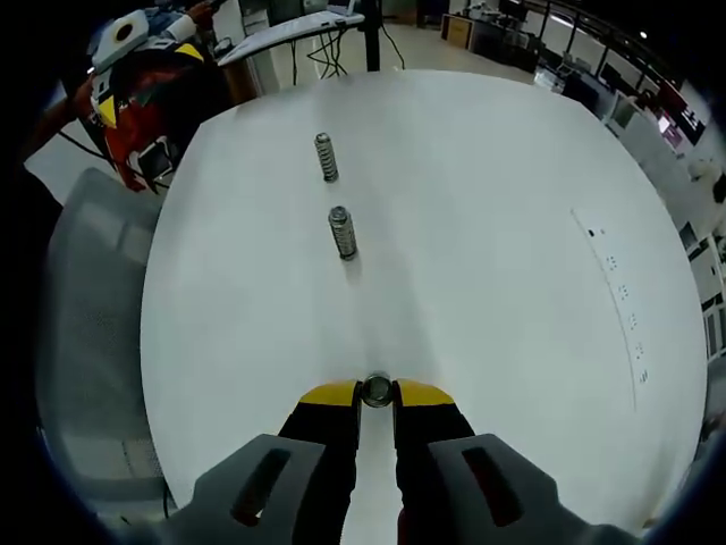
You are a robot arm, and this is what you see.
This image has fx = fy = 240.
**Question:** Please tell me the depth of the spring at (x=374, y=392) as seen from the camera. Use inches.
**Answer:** Close to 4.5 inches.

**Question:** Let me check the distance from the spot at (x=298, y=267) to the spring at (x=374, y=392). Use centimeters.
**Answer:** The distance is about 12.9 centimeters.

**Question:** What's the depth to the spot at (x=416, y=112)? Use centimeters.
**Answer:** Estimated at 29.8 centimeters.

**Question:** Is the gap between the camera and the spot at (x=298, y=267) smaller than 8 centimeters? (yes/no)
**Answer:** no

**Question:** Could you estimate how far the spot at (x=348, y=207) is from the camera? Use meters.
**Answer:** Its depth is about 0.226 meters.

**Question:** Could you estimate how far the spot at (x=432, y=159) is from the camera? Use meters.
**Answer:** 0.252 meters from the camera.

